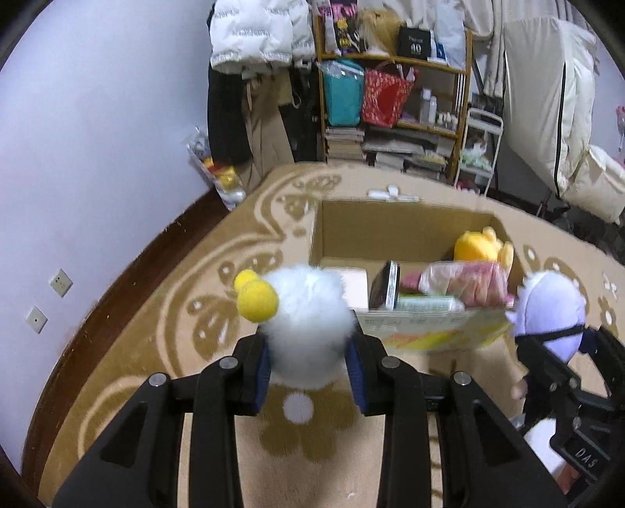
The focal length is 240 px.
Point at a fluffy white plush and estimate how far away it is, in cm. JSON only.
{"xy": [309, 332], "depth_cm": 9.4}
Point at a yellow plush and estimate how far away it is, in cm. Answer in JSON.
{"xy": [257, 299], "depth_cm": 8.8}
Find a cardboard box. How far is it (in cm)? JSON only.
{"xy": [356, 233], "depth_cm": 30.7}
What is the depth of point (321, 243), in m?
0.322
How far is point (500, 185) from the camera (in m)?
1.109
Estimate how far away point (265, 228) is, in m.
0.439
